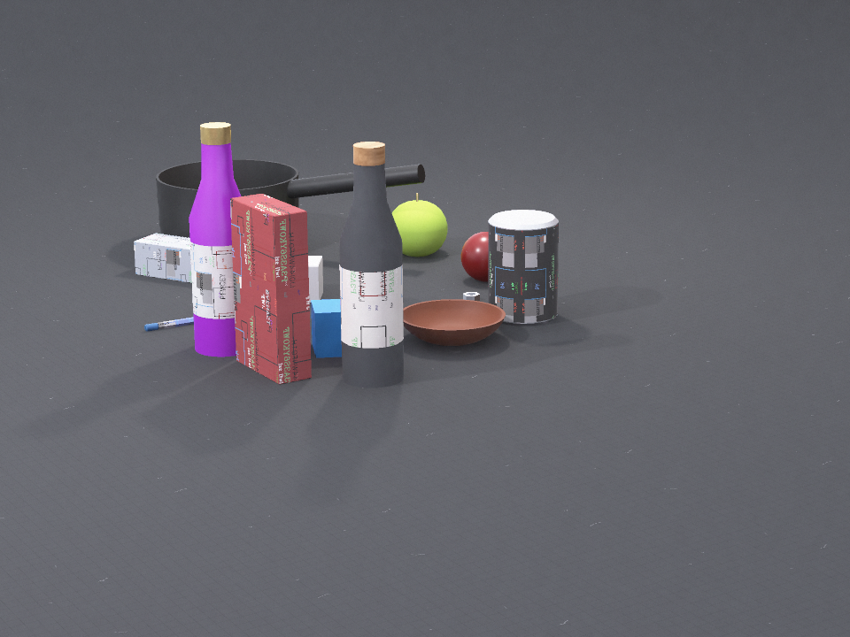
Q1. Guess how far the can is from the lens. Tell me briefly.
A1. Roughly 6.7 ft.

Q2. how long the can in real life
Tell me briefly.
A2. Roughly 0.4 ft.

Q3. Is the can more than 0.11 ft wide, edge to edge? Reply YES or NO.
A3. YES

